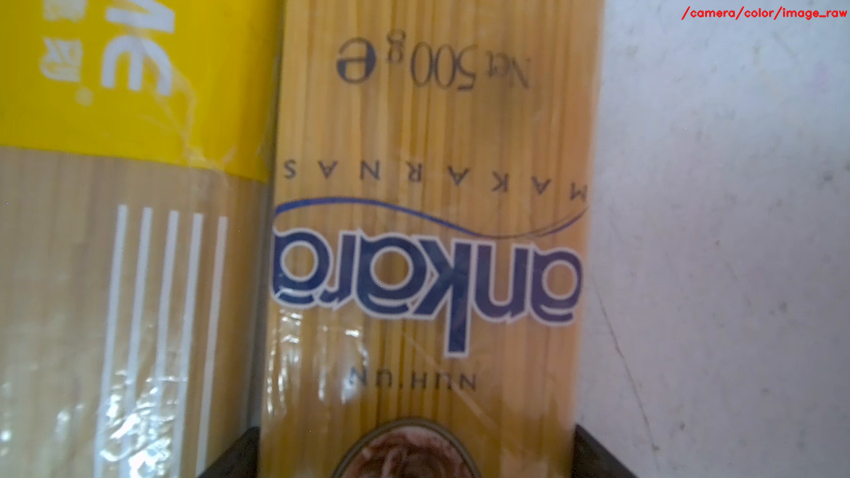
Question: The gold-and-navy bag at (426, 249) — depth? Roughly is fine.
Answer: Roughly 7 cm from the viewpoint.

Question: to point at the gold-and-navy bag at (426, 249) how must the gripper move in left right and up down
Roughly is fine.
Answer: 1 cm right and 6 cm up to line up with the gold-and-navy bag at (426, 249).

